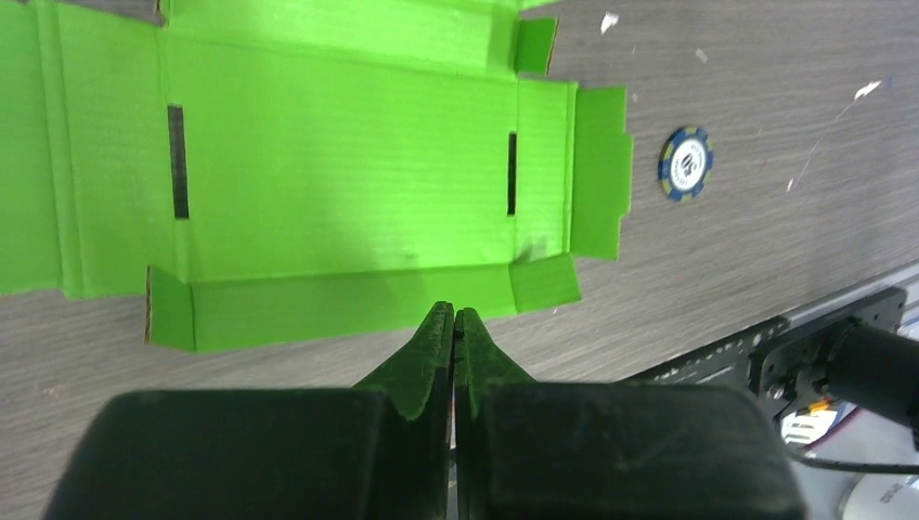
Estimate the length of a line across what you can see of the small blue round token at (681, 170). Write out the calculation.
Physical size ~ 4.1 cm
Opposite edges: (670, 198), (700, 127)
Apparent size = sqrt((700 - 670)**2 + (198 - 127)**2) = 77 px
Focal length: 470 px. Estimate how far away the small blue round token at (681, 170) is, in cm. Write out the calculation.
Depth = focal length * physical size / apparent size = 470 * 4.1 / 77 = 25.0 cm
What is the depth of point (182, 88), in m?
0.144
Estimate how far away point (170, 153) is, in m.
0.145
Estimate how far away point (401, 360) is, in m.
0.098
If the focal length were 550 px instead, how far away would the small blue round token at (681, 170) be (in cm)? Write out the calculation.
Depth = focal length * physical size / apparent size = 550 * 4.1 / 77 = 29.3 cm
